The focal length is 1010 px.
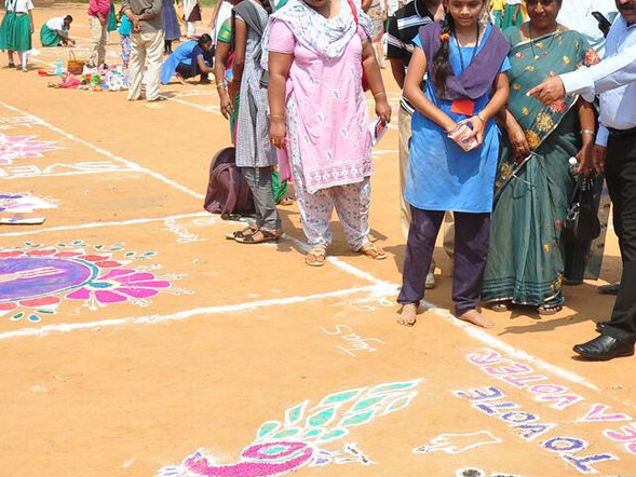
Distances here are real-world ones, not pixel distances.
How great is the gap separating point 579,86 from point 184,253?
3142 mm

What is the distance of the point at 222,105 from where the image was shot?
23.3 feet

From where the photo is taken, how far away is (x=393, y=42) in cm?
594

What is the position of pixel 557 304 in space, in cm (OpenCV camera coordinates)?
(131, 36, 556)

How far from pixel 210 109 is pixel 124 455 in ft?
34.1

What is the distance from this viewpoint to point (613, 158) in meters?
4.84

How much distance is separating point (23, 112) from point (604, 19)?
31.5 ft

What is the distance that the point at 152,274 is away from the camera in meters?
6.24

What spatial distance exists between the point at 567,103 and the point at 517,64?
0.33 m

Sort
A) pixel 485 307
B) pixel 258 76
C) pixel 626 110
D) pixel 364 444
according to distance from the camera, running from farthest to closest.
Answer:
pixel 258 76, pixel 485 307, pixel 626 110, pixel 364 444

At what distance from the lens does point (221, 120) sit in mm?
13028

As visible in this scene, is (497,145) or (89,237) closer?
(497,145)

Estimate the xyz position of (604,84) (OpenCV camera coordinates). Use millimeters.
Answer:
(1285, -691, 4557)

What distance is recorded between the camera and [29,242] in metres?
6.97

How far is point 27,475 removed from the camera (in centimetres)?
364

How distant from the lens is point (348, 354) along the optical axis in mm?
4915

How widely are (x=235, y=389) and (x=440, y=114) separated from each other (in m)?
1.70

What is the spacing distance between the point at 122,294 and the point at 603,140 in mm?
2800

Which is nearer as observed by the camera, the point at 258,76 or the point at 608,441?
the point at 608,441

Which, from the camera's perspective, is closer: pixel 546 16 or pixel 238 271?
pixel 546 16

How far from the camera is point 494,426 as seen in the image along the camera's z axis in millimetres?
4061

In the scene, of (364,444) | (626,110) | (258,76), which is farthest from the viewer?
(258,76)

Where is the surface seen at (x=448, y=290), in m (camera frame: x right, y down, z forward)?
(0.77, 0.31, 6.00)
